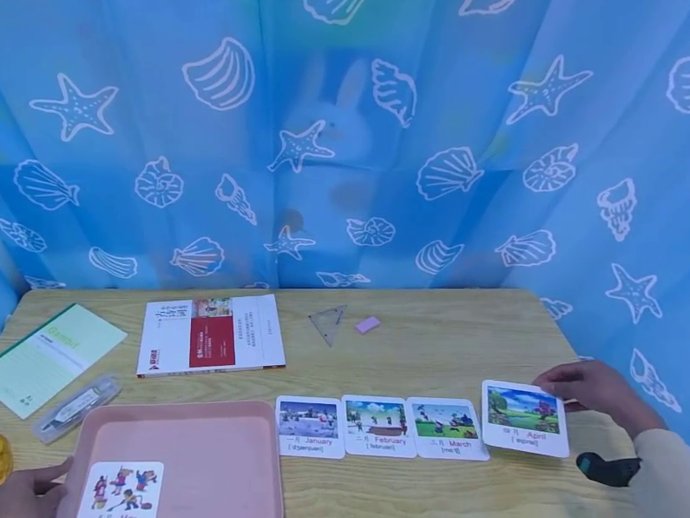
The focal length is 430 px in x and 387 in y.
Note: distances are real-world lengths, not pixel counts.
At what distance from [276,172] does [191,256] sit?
0.233 metres

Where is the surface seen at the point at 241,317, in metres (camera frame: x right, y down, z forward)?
(-0.184, 0.116, 0.749)

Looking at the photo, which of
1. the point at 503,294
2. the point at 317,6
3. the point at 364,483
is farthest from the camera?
the point at 503,294

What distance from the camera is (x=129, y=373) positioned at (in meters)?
0.626

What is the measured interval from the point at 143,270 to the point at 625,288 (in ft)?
2.652

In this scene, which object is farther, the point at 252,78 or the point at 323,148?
the point at 323,148

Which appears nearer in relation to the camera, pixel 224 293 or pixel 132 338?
pixel 132 338

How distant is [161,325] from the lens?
702mm

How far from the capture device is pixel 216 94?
1.783ft

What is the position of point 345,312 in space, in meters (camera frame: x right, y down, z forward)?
(0.000, 0.111, 0.815)

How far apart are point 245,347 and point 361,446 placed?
0.805ft

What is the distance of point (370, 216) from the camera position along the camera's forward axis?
73.4 cm

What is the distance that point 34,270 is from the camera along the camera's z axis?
28.60 inches

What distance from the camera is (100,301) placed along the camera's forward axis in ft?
2.437

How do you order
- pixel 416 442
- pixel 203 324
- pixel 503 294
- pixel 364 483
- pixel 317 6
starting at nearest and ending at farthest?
pixel 317 6 → pixel 364 483 → pixel 416 442 → pixel 203 324 → pixel 503 294

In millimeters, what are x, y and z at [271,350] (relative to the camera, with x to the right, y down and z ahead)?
(-122, 170, 704)

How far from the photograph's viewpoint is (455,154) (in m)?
0.670

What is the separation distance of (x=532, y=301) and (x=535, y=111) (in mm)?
416

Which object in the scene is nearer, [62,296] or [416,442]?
[416,442]

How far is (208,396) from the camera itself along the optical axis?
0.625 meters

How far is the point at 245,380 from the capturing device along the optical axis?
0.661 m

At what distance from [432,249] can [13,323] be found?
764 mm

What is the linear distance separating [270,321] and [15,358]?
43.1 centimetres
